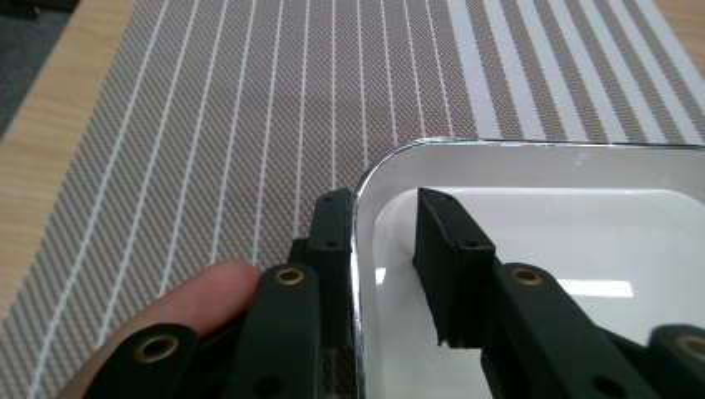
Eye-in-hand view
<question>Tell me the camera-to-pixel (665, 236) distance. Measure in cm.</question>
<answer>13.1</answer>
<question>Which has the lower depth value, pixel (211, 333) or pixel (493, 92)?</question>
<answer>pixel (211, 333)</answer>
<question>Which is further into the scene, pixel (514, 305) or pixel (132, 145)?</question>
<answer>pixel (132, 145)</answer>
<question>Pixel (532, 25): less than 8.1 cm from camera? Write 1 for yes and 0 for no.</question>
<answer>0</answer>
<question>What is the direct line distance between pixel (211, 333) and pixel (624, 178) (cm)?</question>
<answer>14.4</answer>
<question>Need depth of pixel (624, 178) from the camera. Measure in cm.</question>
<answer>13.1</answer>
